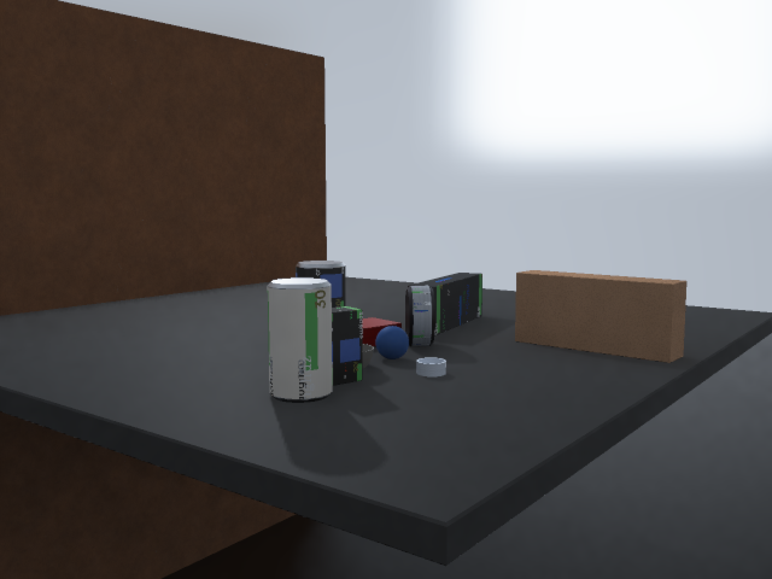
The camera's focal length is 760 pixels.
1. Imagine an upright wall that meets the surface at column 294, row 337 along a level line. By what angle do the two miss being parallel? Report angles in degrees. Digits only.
0
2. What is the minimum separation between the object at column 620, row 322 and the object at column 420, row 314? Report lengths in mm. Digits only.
124
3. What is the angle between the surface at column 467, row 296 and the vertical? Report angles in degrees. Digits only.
0
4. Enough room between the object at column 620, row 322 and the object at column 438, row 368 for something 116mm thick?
Yes
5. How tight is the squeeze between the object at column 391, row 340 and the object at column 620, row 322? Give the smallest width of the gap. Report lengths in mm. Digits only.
192
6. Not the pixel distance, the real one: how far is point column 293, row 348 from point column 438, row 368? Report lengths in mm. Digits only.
199
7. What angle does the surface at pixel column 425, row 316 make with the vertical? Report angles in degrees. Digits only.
8
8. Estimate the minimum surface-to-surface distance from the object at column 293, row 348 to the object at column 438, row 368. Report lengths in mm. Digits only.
124
